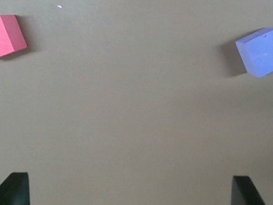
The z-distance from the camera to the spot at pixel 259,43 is 52.1 centimeters.
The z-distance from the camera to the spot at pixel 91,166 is 64.6 centimeters.
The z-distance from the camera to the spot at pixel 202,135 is 62.3 centimeters.
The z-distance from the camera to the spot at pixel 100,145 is 63.5 centimeters.
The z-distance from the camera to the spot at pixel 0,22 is 52.8 centimeters.
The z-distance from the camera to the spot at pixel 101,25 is 58.1 centimeters.
